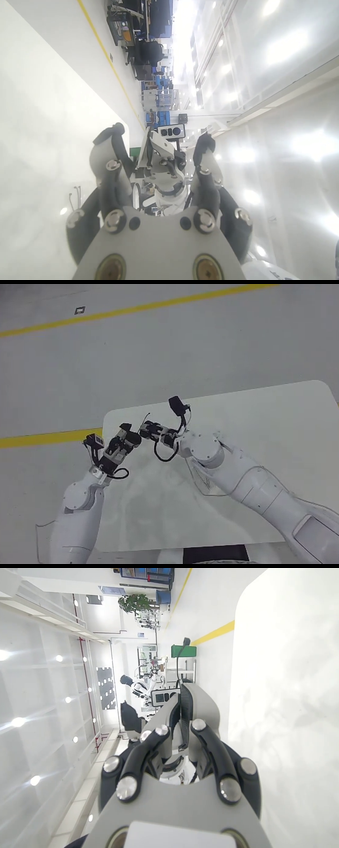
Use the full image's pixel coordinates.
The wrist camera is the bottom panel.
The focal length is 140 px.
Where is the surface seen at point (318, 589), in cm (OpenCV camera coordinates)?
(21.0, -16.5, 15.5)

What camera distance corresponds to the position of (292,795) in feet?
0.779

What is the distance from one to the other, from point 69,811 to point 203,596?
747.4cm

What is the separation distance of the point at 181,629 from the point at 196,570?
1.218 meters

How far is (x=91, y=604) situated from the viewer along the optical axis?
5.857 m

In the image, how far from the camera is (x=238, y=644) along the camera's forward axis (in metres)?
0.334

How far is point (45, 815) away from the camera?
15.620ft

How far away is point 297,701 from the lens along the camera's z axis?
0.206 meters

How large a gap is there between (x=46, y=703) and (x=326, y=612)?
243.01 inches

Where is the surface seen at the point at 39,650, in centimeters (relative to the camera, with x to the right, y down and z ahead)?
(-414.5, -189.7, 449.3)

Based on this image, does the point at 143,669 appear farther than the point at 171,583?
Yes

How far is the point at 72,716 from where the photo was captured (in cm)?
579.8

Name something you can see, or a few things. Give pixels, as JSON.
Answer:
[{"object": "zip tie", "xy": [177, 664]}]

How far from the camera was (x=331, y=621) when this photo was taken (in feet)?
0.487

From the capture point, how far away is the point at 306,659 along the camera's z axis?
0.184 metres

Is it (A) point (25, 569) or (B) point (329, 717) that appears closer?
(B) point (329, 717)

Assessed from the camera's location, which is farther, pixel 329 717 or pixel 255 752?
pixel 255 752

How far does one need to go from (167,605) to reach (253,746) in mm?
5673
